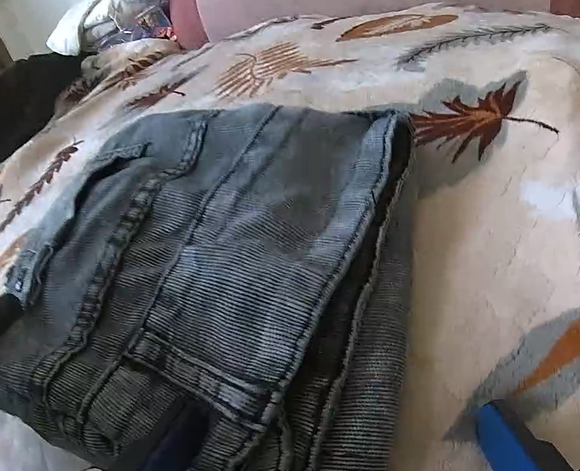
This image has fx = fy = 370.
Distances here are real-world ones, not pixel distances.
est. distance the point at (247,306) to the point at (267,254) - 0.021 meters.
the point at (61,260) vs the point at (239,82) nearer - The point at (61,260).
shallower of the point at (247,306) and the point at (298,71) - The point at (247,306).
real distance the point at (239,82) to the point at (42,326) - 0.328 meters.
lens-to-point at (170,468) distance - 0.077 meters.
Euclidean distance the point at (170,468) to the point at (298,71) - 0.360 meters.
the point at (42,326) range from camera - 0.139 meters.
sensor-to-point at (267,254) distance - 0.131 meters.
